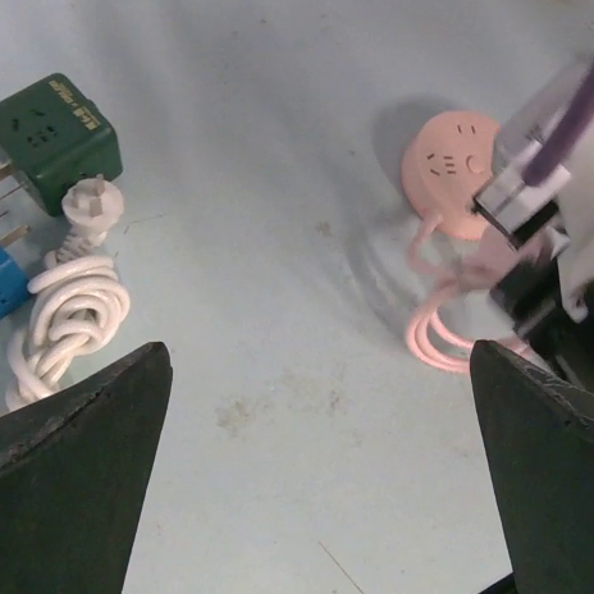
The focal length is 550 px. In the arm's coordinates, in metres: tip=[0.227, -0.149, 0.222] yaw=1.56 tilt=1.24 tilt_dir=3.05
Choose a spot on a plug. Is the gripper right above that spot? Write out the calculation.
Plug: at (48, 129)
Where the gripper would land: (238, 428)
Error right in the image ≈ -0.125 m
Error up in the image ≈ 0.159 m
Image right, in the arm's axes = (cos(yaw), sin(yaw)) = (cos(1.56), sin(1.56)) = (0.011, 1.000)
Image up, in the arm's axes = (-sin(yaw), cos(yaw)) = (-1.000, 0.011)
Move = error right × image right + error up × image up = -0.125 × (0.011, 1.000) + 0.159 × (-1.000, 0.011) = (-0.160, -0.123) m
New position = tip + move = (0.227, -0.149) + (-0.160, -0.123) = (0.067, -0.272) m
Distance to move = √((-0.160)² + (-0.123)²) = 0.202 m
Lined up (within 0.02 m)? 0.202 ≥ 0.02, so no
